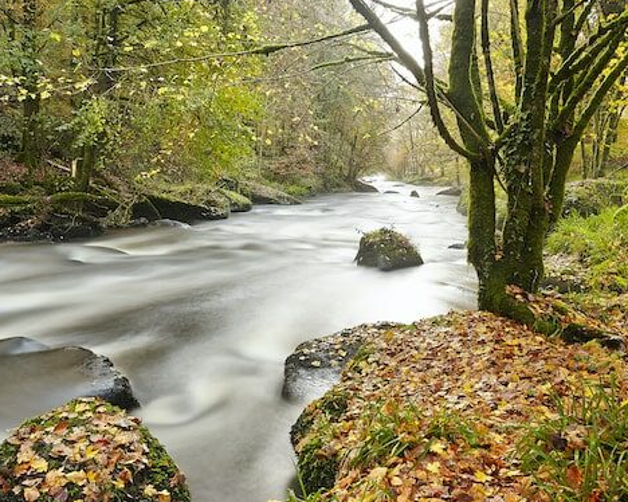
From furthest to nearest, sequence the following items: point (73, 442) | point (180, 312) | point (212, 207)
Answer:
point (212, 207)
point (180, 312)
point (73, 442)

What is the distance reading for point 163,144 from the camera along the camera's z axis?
13835mm

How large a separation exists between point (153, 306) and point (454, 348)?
6.31m

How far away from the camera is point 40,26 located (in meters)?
14.8

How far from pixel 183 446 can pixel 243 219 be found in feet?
48.9

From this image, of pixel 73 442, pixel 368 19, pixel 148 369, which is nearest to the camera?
pixel 73 442

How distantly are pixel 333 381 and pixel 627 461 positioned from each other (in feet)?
11.2

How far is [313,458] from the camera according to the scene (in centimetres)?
402

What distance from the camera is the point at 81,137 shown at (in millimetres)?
12501

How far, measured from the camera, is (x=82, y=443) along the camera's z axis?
3673 mm

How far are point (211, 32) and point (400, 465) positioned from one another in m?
9.73

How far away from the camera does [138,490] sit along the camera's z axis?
347 centimetres

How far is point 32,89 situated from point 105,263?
18.3 ft

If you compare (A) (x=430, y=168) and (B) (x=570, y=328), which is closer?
(B) (x=570, y=328)

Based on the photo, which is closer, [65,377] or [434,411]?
[434,411]

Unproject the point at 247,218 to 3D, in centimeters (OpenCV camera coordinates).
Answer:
(-257, -124, 2032)

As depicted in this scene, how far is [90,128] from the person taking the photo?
12048mm

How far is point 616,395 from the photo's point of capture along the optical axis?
3.54m

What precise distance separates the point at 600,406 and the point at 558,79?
3.52 metres

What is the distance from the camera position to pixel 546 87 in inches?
210

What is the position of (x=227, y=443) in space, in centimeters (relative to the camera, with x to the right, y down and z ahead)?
(-91, 203, 548)

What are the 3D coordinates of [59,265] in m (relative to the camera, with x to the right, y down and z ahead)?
(-5.68, 0.33, 11.70)

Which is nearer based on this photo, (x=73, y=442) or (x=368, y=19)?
(x=73, y=442)
